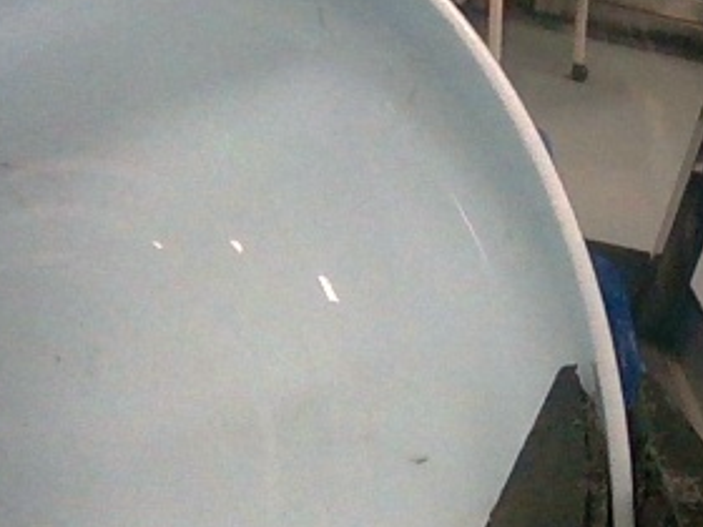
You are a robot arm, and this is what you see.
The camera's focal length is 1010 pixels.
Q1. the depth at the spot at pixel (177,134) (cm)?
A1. The spot at pixel (177,134) sits about 14.3 cm away.

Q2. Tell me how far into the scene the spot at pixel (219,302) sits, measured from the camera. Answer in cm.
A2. The spot at pixel (219,302) sits about 13.7 cm away.

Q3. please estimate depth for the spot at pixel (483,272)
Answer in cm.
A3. Depth: 10.6 cm.

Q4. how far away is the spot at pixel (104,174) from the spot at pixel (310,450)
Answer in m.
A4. Just about 0.050 m.

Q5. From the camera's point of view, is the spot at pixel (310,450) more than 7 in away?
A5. Nope.

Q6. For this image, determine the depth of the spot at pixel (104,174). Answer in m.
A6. Roughly 0.148 m from the viewpoint.

